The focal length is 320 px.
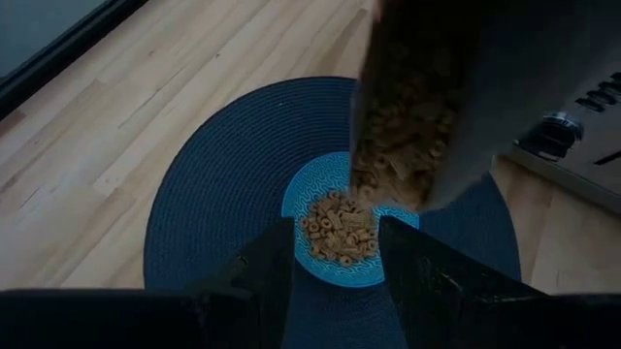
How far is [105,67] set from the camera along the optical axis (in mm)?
376

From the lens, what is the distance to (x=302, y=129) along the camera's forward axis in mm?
366

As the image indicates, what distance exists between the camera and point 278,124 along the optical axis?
36.5 cm

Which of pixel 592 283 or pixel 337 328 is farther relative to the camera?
pixel 592 283

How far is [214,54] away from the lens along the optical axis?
1.313 feet

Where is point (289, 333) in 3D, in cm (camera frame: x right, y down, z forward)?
(-2.1, 14.0, 28.2)

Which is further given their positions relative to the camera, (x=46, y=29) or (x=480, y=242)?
(x=46, y=29)

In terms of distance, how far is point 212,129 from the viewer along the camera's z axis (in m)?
0.354

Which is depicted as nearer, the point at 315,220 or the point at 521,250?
the point at 315,220

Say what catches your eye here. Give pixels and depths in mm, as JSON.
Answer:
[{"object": "small bowl", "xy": [342, 233], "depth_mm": 275}]

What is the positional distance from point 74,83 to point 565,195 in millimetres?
593

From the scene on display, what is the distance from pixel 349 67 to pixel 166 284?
33.1 cm

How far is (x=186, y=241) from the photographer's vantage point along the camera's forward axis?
30.4cm

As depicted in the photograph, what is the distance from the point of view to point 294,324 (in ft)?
0.937

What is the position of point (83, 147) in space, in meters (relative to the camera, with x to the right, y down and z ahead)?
(-0.245, -0.032, 0.333)

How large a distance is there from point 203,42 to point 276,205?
0.797 feet

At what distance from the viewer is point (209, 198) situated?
0.323 metres

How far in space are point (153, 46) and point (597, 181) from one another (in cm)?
53.9
